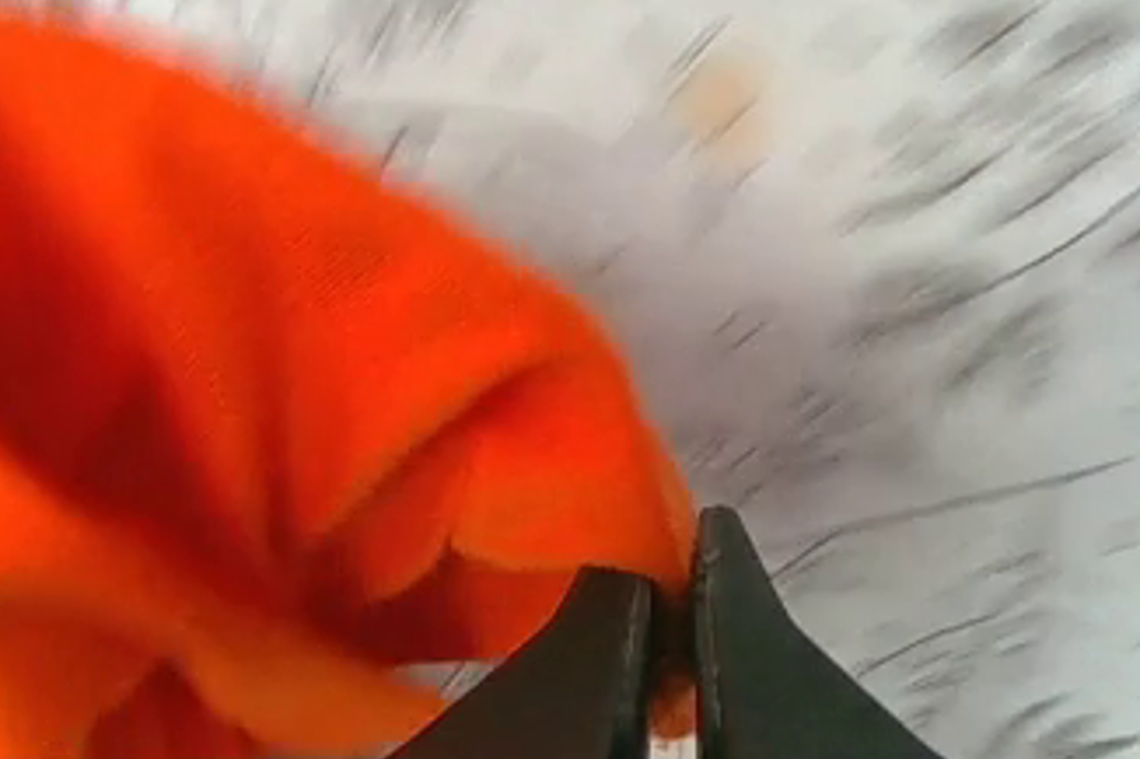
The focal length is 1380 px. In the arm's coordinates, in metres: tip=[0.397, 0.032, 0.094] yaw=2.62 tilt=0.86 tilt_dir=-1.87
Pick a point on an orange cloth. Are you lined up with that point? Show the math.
Orange cloth: pixel (365, 438)
Spot straight below the gripper: (805, 462)
Gap right in the picture ≈ -0.055 m
Gap up in the picture ≈ 0.007 m
Picture right, in the arm's axes = (cos(yaw), sin(yaw)) = (cos(2.62), sin(2.62)) = (-0.867, 0.498)
Picture up, in the arm's axes = (-sin(yaw), cos(yaw)) = (-0.498, -0.867)
Move = gap right × picture right + gap up × picture up = -0.055 × (-0.867, 0.498) + 0.007 × (-0.498, -0.867) = (0.044, -0.033) m
Goal = tip + move = (0.397, 0.032) + (0.044, -0.033) = (0.441, -0.001) m
Length of the move = √(0.044² + (-0.033)²) = 0.055 m
Lined up (within 0.02 m)? 0.055 ≥ 0.02, so no
